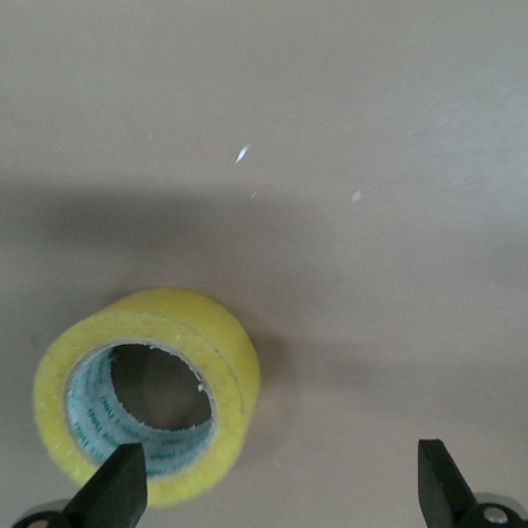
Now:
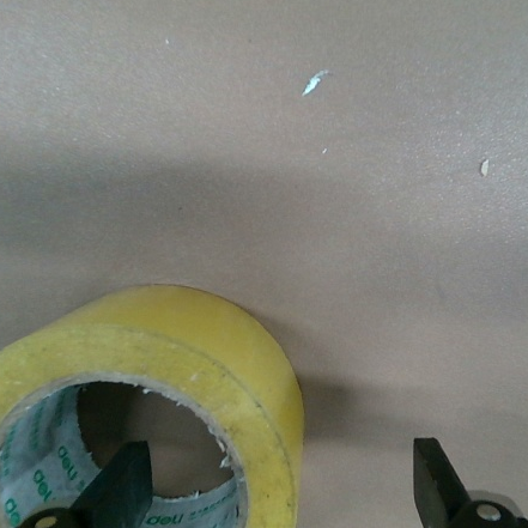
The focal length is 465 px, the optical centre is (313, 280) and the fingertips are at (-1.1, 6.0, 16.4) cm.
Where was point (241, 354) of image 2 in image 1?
[207, 324]
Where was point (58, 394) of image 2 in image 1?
[100, 354]
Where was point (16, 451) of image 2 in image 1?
[78, 393]
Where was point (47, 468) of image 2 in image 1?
[96, 408]
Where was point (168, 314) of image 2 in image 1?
[162, 303]
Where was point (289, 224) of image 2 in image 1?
[237, 241]
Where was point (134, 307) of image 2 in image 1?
[142, 299]
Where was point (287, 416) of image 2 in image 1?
[238, 358]
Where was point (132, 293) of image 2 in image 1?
[141, 292]
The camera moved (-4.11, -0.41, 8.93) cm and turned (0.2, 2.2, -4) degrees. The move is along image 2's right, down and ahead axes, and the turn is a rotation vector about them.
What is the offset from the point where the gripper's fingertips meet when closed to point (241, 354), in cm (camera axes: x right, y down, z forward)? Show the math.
In image 1: (207, 324)
Lens distortion: small
With the camera's turn undone = (207, 324) rotated by (-0.2, -2.2, 4) degrees = (185, 318)
Parallax in x = 185 - 241 = -56 px
Pixels from centre = 185 - 313 = -128 px
Depth = (focal length · move right - pixels from centre · move ahead) / parallax = (465 · (-4.11) - (-128) · 8.93) / (-56) = (-1911.15 - (-1143.04)) / (-56) = -768.11 / (-56) = 13.7 cm
Right of the camera = (x - centre x) · depth / focal length = (241 - 313) · 13.7 / 465 = -2.1 cm
Down from the camera = (y - centre y) · depth / focal length = (354 - 280) · 13.7 / 465 = 2.2 cm
From the fingertips = (right, down, depth) - fingertips = (-2.1, 2.2, 13.7) - (-1.1, 6.0, 16.4) = (-1.0, -3.8, -2.7) cm
If I closed now, would that point be between the fingertips? no
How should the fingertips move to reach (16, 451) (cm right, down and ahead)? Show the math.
In image 1: (78, 393)
Lens distortion: small
With the camera's turn undone = (78, 393) rotated by (-0.2, -2.2, 4) degrees = (47, 379)
Parallax in y = 379 - 451 = -72 px
Pixels from centre = 379 - 280 = 99 px
Depth = (focal length · move down - pixels from centre · move ahead) / parallax = (465 · (-0.41) - 99 · 8.93) / (-72) = (-190.65 - 884.07) / (-72) = -1074.72 / (-72) = 14.9 cm
Right of the camera = (x - centre x) · depth / focal length = (16 - 313) · 14.9 / 465 = -9.5 cm
Down from the camera = (y - centre y) · depth / focal length = (451 - 280) · 14.9 / 465 = 5.5 cm
From the fingertips = (right, down, depth) - fingertips = (-9.5, 5.5, 14.9) - (-1.1, 6.0, 16.4) = (-8.4, -0.5, -1.5) cm
If I closed now, would that point be between the fingertips? no
